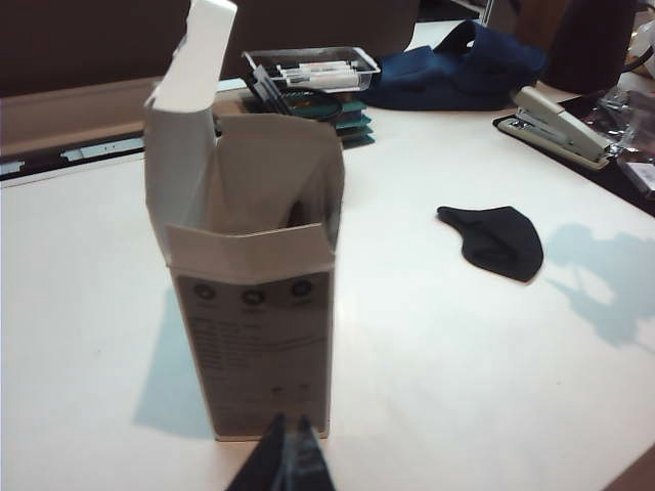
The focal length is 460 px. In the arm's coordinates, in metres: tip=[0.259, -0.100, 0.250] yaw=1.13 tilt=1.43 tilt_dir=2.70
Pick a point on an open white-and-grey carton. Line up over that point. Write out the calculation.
Open white-and-grey carton: pixel (250, 297)
Spot straight below the gripper: below the picture
Error right in the picture: about -0.032 m
Error up in the picture: about 0.109 m
Picture right, in the arm's axes = (cos(yaw), sin(yaw)) = (cos(1.13), sin(1.13)) = (0.427, 0.904)
Picture up, in the arm's axes = (-sin(yaw), cos(yaw)) = (-0.904, 0.427)
Move = error right * picture right + error up * picture up = -0.032 * (0.427, 0.904) + 0.109 * (-0.904, 0.427) = (-0.112, 0.018) m
Goal = tip + move = (0.259, -0.100) + (-0.112, 0.018) = (0.147, -0.082) m
Length of the move = sqrt((-0.112)^2 + 0.018^2) = 0.113 m
Lined up already (within 0.02 m)? 0.113 >= 0.02, so no
